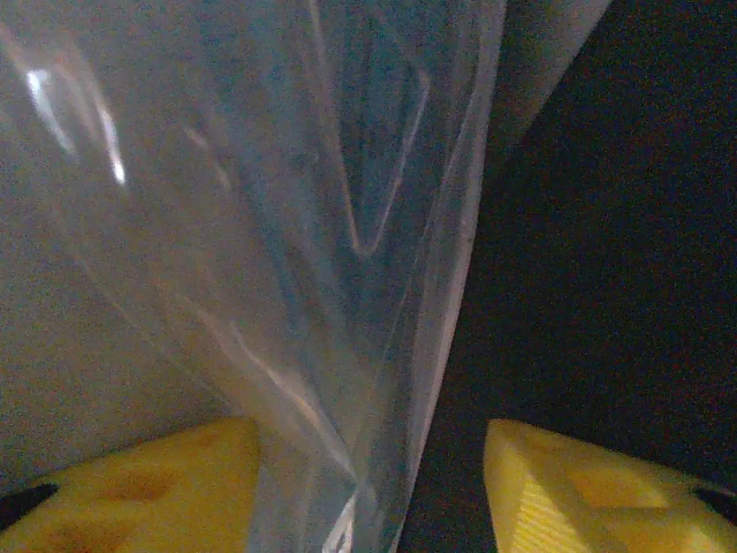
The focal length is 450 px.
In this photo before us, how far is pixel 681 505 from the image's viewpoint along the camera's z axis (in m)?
0.060

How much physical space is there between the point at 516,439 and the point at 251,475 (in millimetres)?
50

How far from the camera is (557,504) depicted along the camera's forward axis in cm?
6.1

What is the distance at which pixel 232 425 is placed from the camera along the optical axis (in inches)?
3.30

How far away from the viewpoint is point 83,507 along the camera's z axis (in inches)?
2.34

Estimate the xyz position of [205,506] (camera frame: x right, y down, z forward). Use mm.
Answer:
(-23, 33, 65)

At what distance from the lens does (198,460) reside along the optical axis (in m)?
0.071

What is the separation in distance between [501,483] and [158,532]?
58mm

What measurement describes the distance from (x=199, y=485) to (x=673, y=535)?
0.064 m

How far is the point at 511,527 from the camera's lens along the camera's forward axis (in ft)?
0.253

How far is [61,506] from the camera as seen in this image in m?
0.059

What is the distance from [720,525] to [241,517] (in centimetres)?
7.3

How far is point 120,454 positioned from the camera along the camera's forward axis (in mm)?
73

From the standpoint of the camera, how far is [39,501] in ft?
0.198

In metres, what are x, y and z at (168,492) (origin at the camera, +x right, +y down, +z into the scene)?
(-0.028, 0.030, 0.063)

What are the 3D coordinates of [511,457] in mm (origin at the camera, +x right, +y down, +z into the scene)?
(25, 31, 77)
